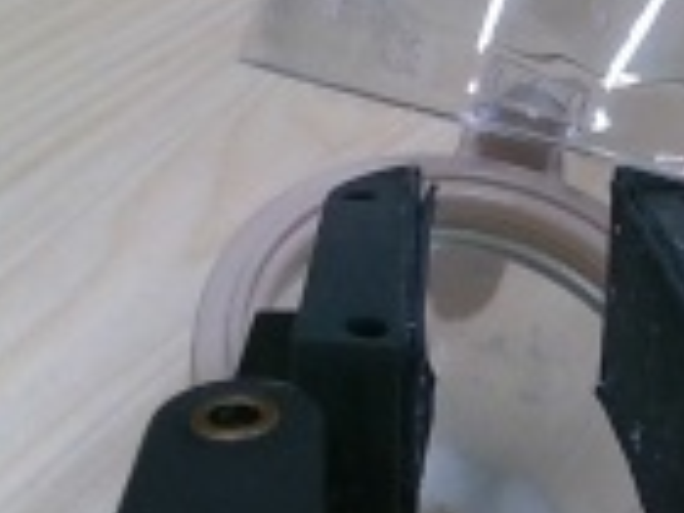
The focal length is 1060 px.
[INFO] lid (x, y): <583, 26>
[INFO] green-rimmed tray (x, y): Green-rimmed tray not visible
